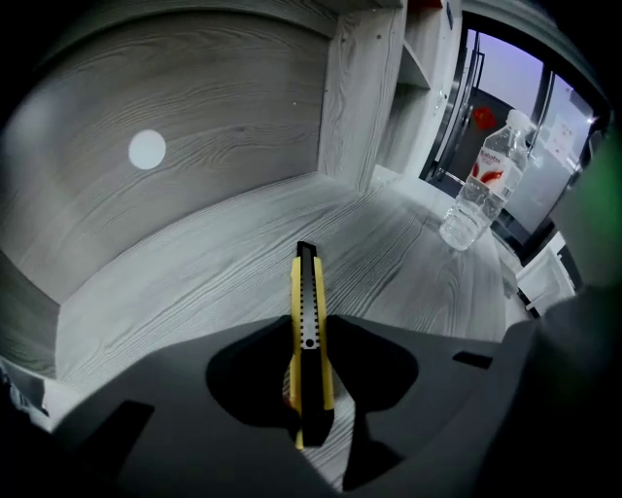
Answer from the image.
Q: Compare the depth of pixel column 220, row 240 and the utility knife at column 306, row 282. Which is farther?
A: Pixel column 220, row 240.
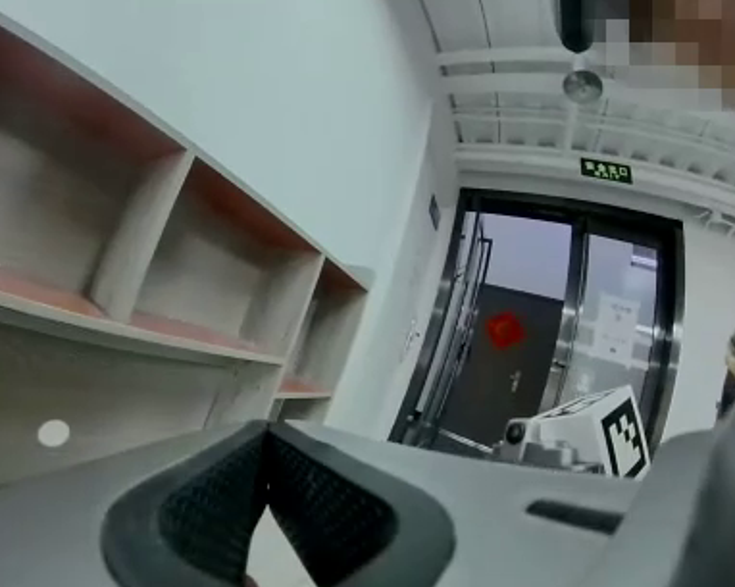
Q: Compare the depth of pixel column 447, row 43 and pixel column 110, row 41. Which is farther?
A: Pixel column 447, row 43.
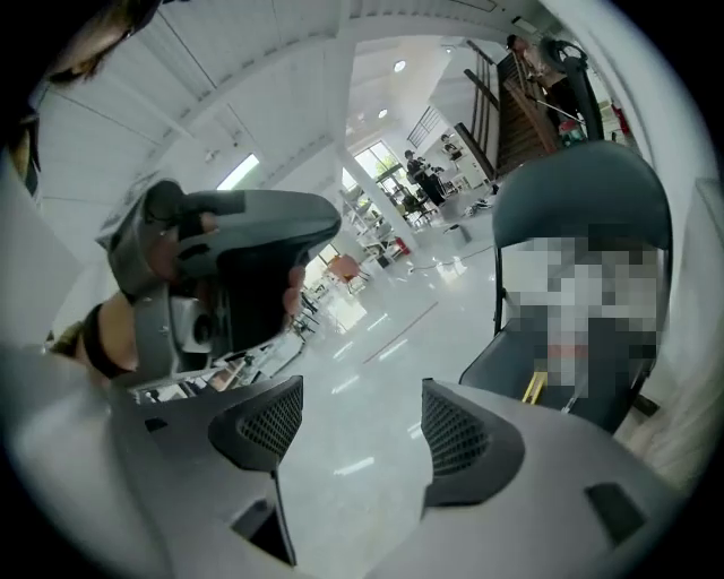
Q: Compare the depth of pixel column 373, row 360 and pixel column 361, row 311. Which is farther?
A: Pixel column 361, row 311.
